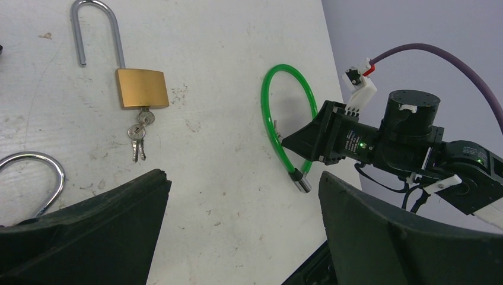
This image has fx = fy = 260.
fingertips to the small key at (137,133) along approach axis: 12.3 cm
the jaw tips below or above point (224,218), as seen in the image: above
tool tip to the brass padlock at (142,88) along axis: 16.2 cm
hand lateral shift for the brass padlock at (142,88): left 12.6 cm
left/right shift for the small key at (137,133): left 13.2 cm
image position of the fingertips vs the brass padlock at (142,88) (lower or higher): lower
